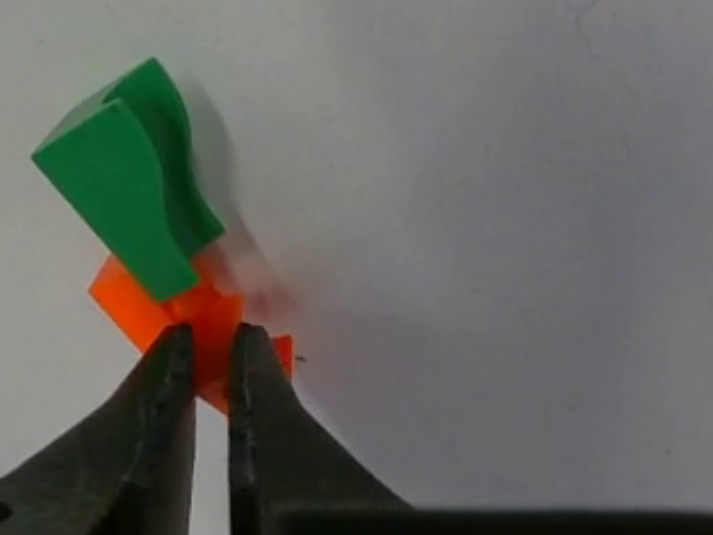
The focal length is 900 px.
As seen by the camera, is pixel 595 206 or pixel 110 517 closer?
pixel 110 517

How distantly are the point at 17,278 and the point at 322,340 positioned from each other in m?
0.06

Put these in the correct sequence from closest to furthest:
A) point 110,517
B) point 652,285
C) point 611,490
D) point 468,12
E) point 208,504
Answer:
point 110,517 → point 468,12 → point 652,285 → point 611,490 → point 208,504

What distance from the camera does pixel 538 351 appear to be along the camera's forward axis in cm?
15.6

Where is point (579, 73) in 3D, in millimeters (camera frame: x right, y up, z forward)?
(30, 27, 126)

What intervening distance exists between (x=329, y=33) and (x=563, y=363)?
0.227 ft

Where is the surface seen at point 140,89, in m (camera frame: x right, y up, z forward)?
(-0.033, 0.027, 0.133)

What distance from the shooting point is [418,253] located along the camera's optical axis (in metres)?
0.15

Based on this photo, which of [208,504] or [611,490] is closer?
[611,490]

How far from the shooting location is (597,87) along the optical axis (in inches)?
4.99

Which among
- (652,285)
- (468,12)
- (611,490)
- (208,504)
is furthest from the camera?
(208,504)

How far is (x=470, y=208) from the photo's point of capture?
0.464 ft

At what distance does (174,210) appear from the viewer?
0.14 m

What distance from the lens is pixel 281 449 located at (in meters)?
0.09

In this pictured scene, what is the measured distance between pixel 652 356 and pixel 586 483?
0.03m

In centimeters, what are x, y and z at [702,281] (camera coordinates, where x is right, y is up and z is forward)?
(5.2, -0.2, 14.3)

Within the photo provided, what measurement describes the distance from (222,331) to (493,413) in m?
0.05

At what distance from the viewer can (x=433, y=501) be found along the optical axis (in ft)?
0.60

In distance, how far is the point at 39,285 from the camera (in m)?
0.17

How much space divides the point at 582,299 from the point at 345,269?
0.125 ft

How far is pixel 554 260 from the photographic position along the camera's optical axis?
145 millimetres
